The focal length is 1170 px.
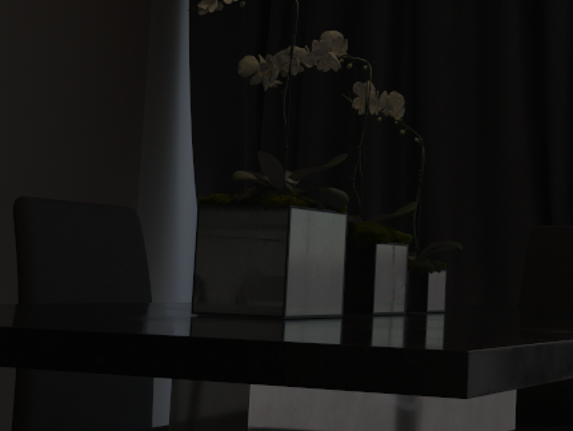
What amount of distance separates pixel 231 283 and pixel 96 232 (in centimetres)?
115

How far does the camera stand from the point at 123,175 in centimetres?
481

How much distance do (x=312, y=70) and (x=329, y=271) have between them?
10.3 ft

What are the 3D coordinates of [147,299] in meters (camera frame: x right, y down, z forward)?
(-0.31, 0.19, 2.85)

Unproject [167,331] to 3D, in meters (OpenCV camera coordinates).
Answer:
(-0.11, 0.11, 1.22)

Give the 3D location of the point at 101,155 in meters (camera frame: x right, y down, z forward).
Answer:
(-0.68, -0.23, 4.69)

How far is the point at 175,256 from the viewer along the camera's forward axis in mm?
5130

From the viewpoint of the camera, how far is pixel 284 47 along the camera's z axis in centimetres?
491

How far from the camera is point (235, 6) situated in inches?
203

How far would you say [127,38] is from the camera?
480 centimetres

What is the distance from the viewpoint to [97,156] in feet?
15.3

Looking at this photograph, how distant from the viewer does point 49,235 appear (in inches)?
104

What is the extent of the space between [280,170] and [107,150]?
10.2 ft

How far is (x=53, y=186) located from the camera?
447 centimetres

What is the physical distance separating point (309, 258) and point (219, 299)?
0.13 m

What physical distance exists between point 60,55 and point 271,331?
3374mm

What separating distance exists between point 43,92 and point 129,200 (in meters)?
0.63

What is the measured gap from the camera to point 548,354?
115 cm
